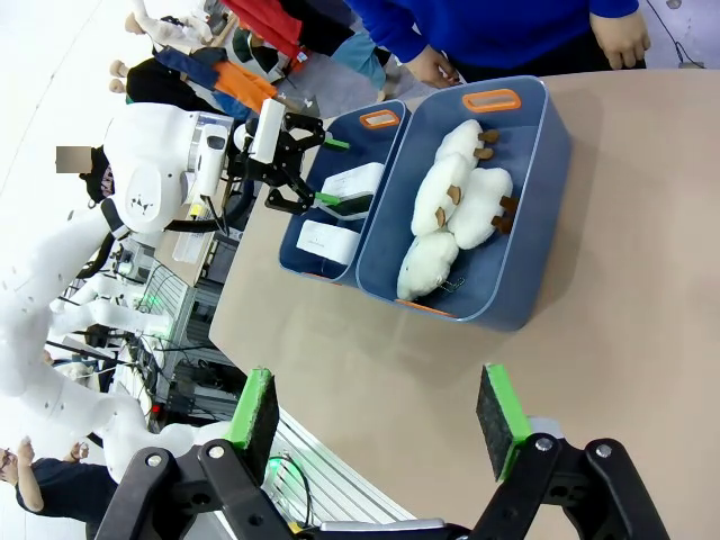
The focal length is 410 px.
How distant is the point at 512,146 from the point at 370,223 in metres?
0.21

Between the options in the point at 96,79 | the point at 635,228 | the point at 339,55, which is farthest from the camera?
the point at 96,79

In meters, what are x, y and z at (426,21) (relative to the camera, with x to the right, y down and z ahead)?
(0.109, -0.421, 0.579)

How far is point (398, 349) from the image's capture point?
0.54m

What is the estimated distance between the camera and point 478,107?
1.567 ft

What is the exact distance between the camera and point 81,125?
3835 mm

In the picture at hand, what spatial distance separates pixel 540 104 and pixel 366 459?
0.50 metres

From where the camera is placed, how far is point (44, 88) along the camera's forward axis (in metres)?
3.46

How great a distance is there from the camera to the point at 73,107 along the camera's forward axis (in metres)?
3.73

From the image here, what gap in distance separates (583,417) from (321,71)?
12.079ft

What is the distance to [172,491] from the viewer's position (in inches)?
3.45

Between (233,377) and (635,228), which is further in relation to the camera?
(233,377)

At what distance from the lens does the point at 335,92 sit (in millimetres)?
3008

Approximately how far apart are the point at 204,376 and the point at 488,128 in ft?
7.53

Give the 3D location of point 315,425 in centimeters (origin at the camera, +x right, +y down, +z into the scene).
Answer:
(-7.1, 23.1, 61.0)

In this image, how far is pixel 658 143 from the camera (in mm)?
342

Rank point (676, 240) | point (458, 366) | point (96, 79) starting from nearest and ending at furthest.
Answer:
1. point (676, 240)
2. point (458, 366)
3. point (96, 79)

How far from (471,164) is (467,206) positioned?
2.28 inches

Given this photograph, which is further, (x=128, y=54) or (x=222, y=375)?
(x=128, y=54)

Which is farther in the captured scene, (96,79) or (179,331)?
(96,79)

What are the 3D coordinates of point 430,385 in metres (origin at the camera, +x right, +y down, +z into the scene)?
(0.084, 0.130, 0.480)

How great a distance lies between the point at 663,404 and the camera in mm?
280
